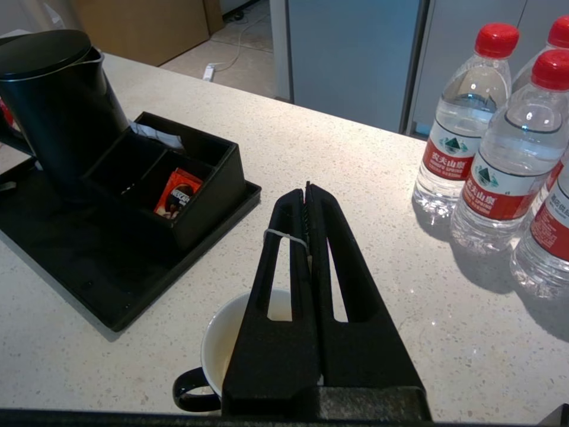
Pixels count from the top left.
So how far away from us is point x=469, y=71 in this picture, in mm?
353
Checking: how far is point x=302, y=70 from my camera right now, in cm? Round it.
174
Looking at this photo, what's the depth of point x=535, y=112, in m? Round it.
0.31
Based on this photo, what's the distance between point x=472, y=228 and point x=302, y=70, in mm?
1497
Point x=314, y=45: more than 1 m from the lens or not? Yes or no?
Yes
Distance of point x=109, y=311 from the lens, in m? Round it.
0.40
